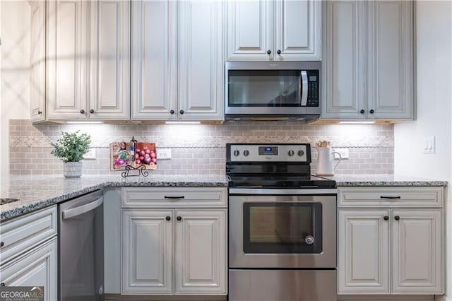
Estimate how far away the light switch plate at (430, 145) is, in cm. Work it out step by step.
Opposite edges: (429, 136), (429, 153)
Actual size ≈ 13.0 cm
Size in pixels = 153 - 136 = 17 px
Focal length ≈ 280 px
Depth = focal length * actual size / size in pixels = 280 * 13.0 / 17 = 214.1 cm
